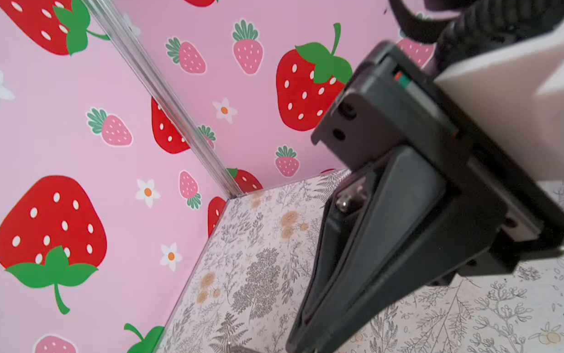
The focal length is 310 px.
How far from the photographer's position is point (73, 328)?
49.3 centimetres

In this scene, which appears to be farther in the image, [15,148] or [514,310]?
[15,148]

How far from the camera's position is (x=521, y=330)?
32.4cm

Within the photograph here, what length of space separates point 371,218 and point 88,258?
606 millimetres

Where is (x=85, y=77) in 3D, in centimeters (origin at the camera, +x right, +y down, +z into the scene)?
(-39.9, -18.2, 63.7)

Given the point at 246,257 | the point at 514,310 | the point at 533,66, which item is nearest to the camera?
the point at 533,66

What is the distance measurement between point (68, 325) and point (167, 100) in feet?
1.677

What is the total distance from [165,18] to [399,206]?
2.332 ft

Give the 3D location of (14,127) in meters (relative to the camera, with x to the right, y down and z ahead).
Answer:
(-0.447, -0.075, 0.509)

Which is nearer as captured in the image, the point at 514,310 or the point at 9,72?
the point at 514,310

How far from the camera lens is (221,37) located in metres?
0.671

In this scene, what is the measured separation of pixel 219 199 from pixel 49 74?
0.460m

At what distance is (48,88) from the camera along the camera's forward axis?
57.2cm

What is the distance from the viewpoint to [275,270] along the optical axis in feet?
1.876

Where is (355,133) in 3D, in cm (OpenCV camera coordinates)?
(3.0, -1.5, 13.1)

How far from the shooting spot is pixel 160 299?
2.116ft

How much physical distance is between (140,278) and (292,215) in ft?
1.152

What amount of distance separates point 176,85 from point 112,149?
0.220 m

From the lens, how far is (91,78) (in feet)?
2.121

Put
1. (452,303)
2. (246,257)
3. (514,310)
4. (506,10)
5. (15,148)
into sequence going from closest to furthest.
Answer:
(506,10)
(514,310)
(452,303)
(15,148)
(246,257)

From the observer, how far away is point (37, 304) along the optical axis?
462 mm

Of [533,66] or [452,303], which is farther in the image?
[452,303]

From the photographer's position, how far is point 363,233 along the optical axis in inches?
4.24
